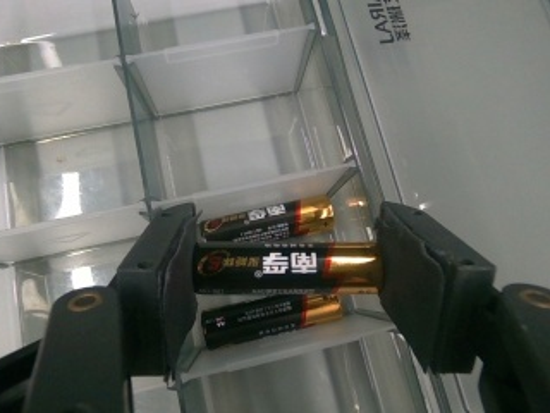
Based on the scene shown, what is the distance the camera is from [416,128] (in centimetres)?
16.3

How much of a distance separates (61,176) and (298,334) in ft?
0.364

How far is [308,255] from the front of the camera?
0.084 metres

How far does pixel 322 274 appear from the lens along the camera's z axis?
8.4 centimetres

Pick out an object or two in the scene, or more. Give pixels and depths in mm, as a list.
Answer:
- black-and-gold battery [262, 264]: 83 mm

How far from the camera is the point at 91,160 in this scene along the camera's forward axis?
0.487 feet

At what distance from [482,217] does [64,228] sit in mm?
156

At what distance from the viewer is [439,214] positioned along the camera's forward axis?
0.156 metres

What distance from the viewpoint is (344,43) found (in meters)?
0.157

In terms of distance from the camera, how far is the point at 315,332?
0.403 feet

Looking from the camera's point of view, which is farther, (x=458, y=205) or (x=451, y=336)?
(x=458, y=205)

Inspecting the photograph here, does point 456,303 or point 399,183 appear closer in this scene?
point 456,303

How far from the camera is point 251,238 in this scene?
13.6 cm

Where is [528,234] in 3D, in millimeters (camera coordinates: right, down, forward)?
(104, 12, 159)

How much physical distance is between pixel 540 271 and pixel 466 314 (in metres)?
0.116

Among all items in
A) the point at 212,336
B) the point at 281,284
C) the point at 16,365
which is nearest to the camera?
the point at 16,365

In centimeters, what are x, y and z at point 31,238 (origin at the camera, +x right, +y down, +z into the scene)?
(-7.4, 1.0, 10.9)

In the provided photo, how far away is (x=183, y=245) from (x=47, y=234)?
0.059 meters
